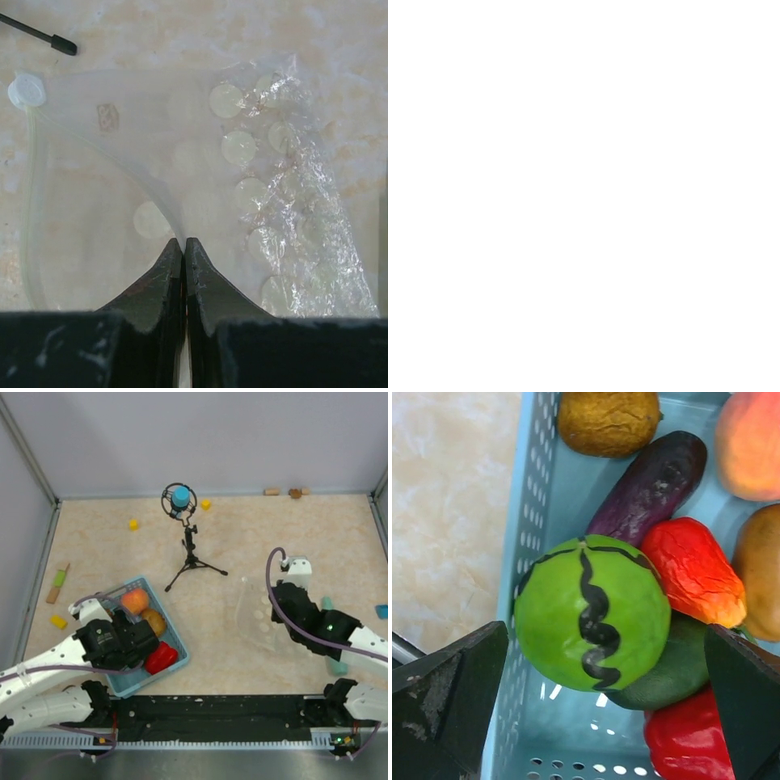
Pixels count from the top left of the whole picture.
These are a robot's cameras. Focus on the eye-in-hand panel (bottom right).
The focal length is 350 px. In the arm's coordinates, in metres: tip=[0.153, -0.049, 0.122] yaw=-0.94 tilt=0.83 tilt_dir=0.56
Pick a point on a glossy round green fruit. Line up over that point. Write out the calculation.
Glossy round green fruit: pixel (592, 612)
Going straight down, the gripper lands at: (601, 630)
Gap right in the image ~ -0.004 m
Gap up in the image ~ 0.008 m
Image right, in the arm's axes = (cos(yaw), sin(yaw)) = (cos(-0.94), sin(-0.94)) = (0.590, -0.808)
Image up, in the arm's axes = (-sin(yaw), cos(yaw)) = (0.808, 0.590)
Move = gap right * image right + gap up * image up = -0.004 * (0.590, -0.808) + 0.008 * (0.808, 0.590) = (0.004, 0.008) m
Goal = tip + move = (0.153, -0.049) + (0.004, 0.008) = (0.157, -0.041) m
Length of the move = sqrt(0.004**2 + 0.008**2) = 0.009 m
Lined up to begin with (within 0.02 m)? 0.009 < 0.02, so yes
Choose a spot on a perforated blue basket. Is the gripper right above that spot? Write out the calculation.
Perforated blue basket: pixel (533, 489)
Going straight down, the gripper lands at: (601, 630)
Gap right in the image ~ -0.035 m
Gap up in the image ~ 0.071 m
Image right, in the arm's axes = (cos(yaw), sin(yaw)) = (cos(-0.94), sin(-0.94)) = (0.590, -0.808)
Image up, in the arm's axes = (-sin(yaw), cos(yaw)) = (0.808, 0.590)
Move = gap right * image right + gap up * image up = -0.035 * (0.590, -0.808) + 0.071 * (0.808, 0.590) = (0.037, 0.070) m
Goal = tip + move = (0.153, -0.049) + (0.037, 0.070) = (0.190, 0.021) m
Length of the move = sqrt(0.037**2 + 0.070**2) = 0.079 m
Lined up (within 0.02 m)? 0.079 >= 0.02, so no
